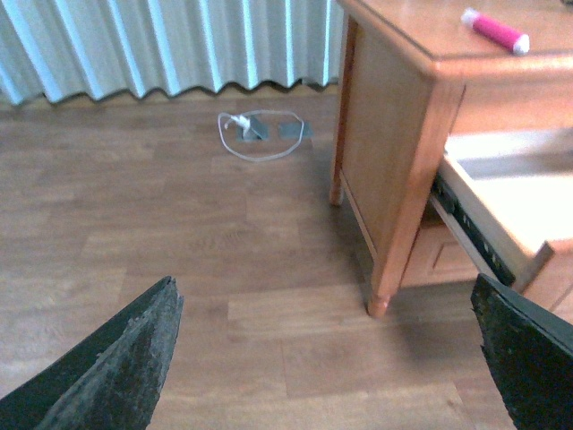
- Lateral offset, tool tip to the marker at (494, 30)? Use mm.
= 222 to the right
- How far does the hand need to go straight ahead to be even with the marker at (494, 30)? Use mm. Just the number.
= 367
